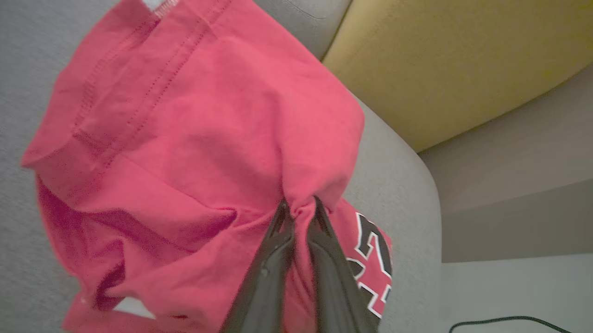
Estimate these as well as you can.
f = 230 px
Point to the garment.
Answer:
(x=195, y=139)
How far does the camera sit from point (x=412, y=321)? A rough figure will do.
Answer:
27 cm
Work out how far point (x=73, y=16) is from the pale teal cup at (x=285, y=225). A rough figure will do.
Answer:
no pale teal cup in this image
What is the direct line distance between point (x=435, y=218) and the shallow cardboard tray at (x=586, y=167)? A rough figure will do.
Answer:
not in view
